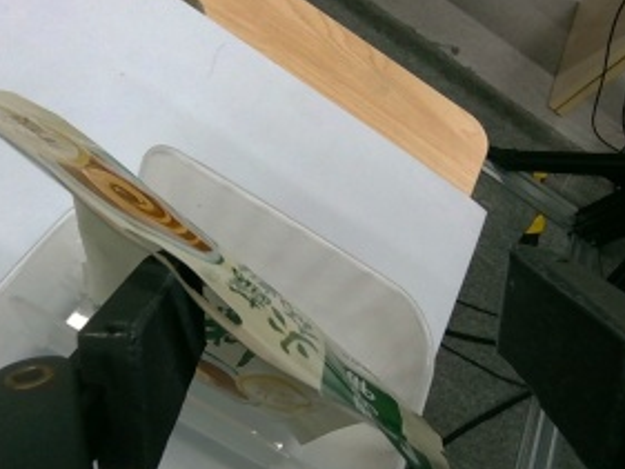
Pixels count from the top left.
### Estimate the camera's range to the spot at <521, 52>. (in inches)
56.0

### Tell me by how much the spot at <279, 178> is farther from the camera than the spot at <310, 236>. (in inches)
4.3

### Report the depth value at the spot at <234, 21>. (in inches)
13.4

### depth check: the spot at <541, 216> vs the spot at <521, 454>, which is farther
spot at <541, 216>

